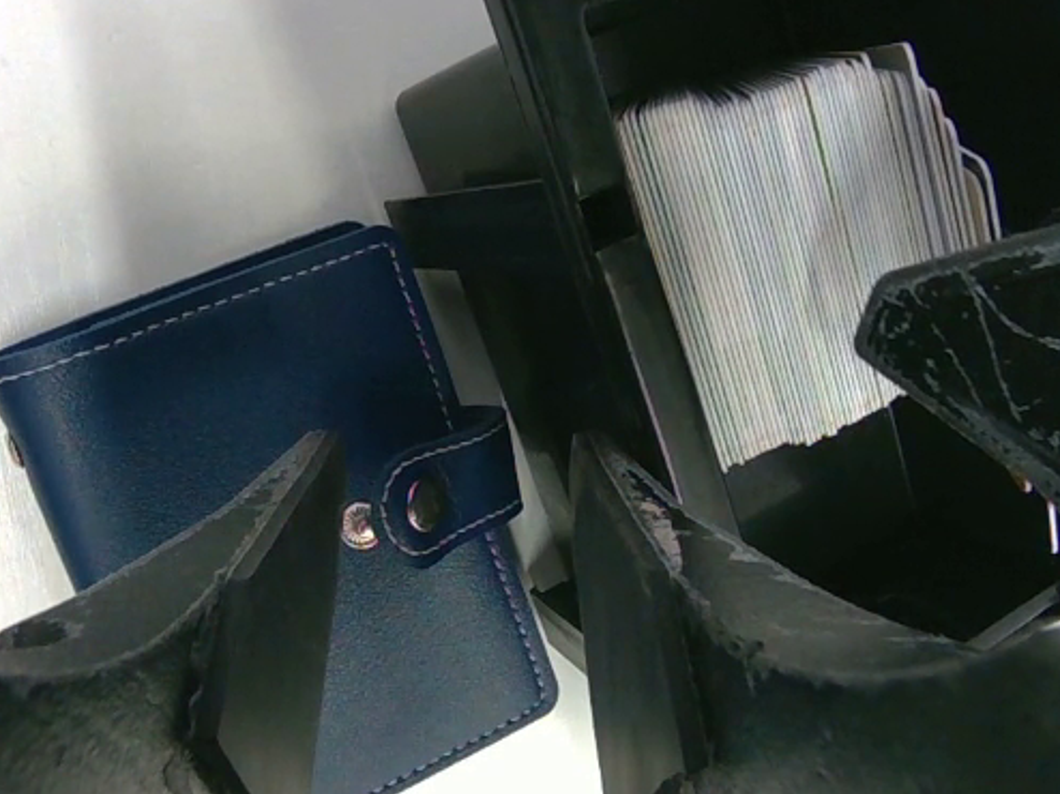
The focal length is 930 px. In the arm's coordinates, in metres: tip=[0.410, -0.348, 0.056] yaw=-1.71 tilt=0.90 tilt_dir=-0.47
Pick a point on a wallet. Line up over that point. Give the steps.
Wallet: at (153, 400)
Where the gripper would land: (401, 425)
Error right in the picture: about -0.045 m
Error up in the picture: about 0.008 m
Picture right, in the arm's axes = (cos(yaw), sin(yaw)) = (cos(-1.71), sin(-1.71)) = (-0.139, -0.990)
Picture up, in the arm's axes = (-sin(yaw), cos(yaw)) = (0.990, -0.139)
Move = error right * picture right + error up * picture up = -0.045 * (-0.139, -0.990) + 0.008 * (0.990, -0.139) = (0.014, 0.043) m
Goal = tip + move = (0.410, -0.348) + (0.014, 0.043) = (0.424, -0.305) m
Length of the move = sqrt(0.014^2 + 0.043^2) = 0.045 m
Lined up before the move (within 0.02 m)? 0.045 >= 0.02, so no
